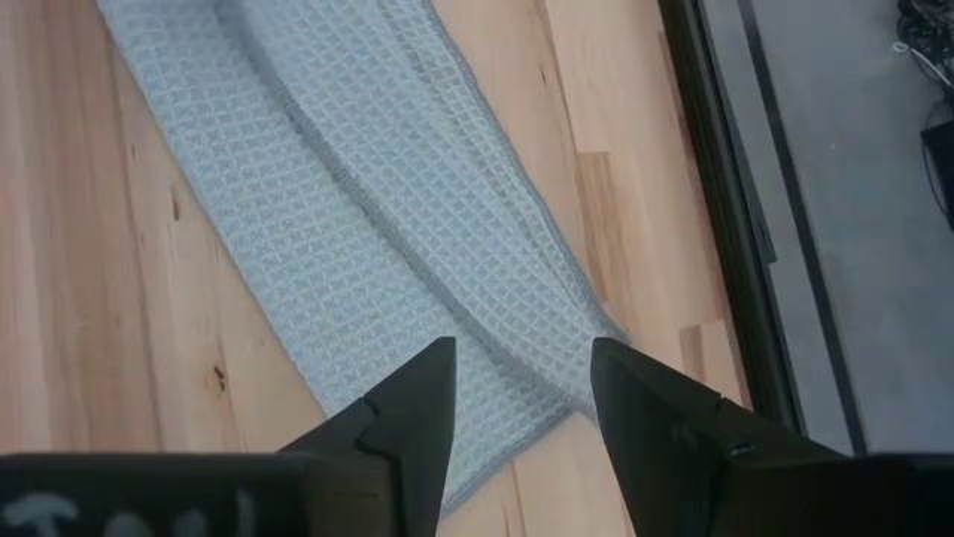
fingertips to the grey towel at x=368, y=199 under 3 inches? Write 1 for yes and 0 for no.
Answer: 0
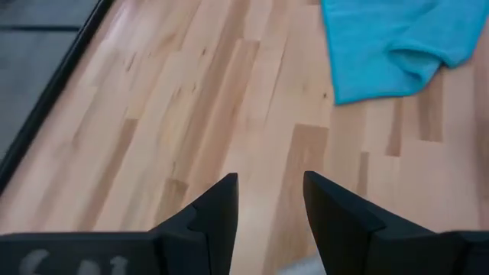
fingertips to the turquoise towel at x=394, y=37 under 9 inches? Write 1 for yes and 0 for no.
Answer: 0
